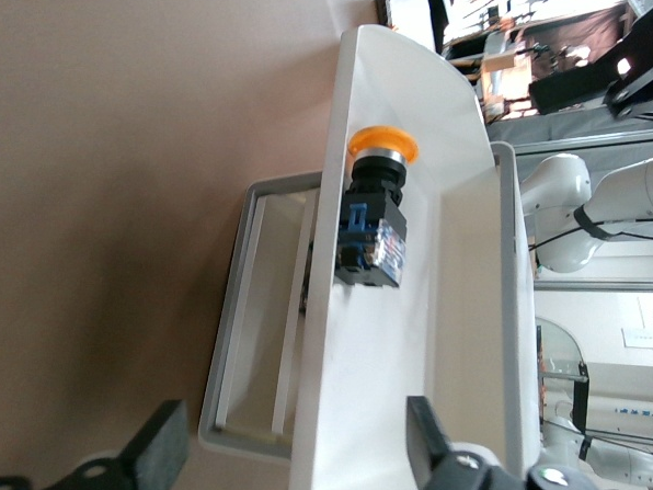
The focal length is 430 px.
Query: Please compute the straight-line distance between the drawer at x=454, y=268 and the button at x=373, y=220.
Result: 7.4 inches
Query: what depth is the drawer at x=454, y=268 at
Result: 14.5 inches
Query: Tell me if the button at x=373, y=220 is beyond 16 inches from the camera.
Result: no
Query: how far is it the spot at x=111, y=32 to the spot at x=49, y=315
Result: 9.0 inches
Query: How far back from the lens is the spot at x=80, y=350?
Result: 12.3 inches
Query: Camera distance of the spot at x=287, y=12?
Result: 23.1 inches
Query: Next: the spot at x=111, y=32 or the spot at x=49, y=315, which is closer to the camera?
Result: the spot at x=49, y=315
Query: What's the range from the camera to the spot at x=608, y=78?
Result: 14.5 inches
